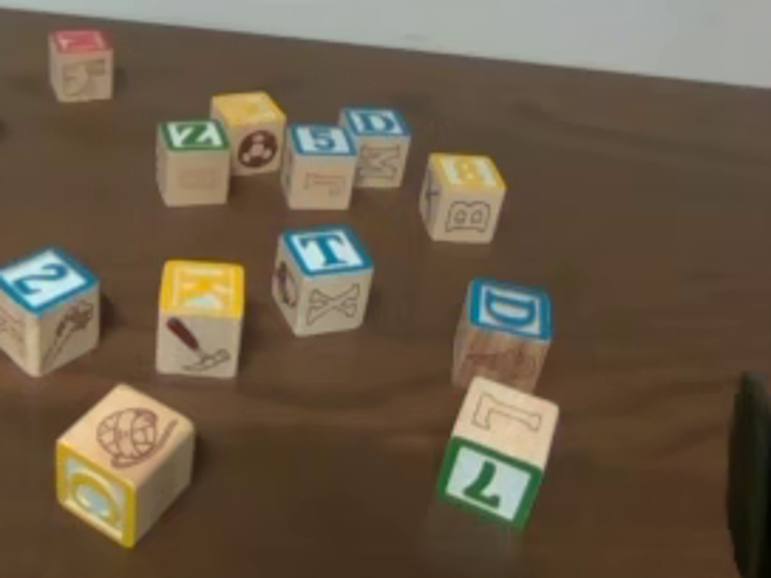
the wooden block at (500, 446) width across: 2.9 centimeters
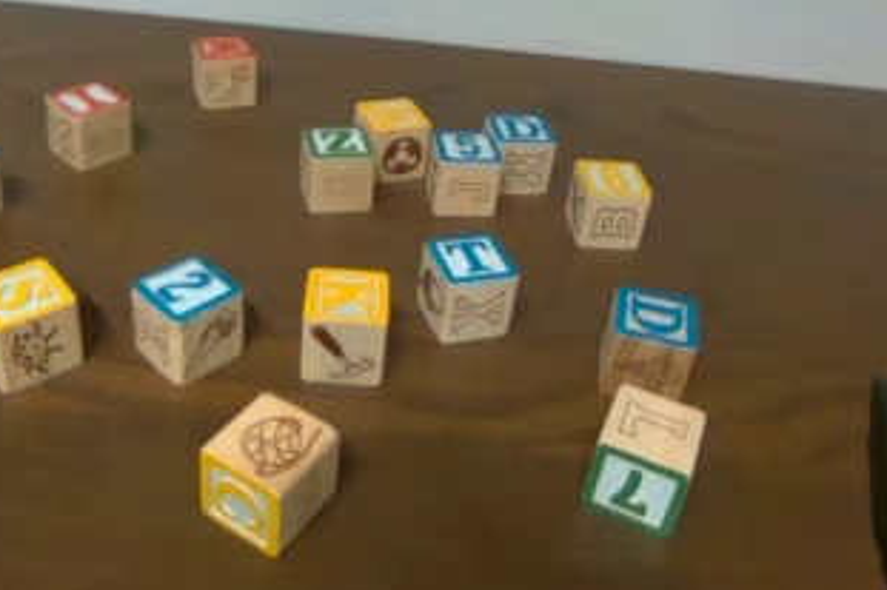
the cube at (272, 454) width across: 3.7 centimeters
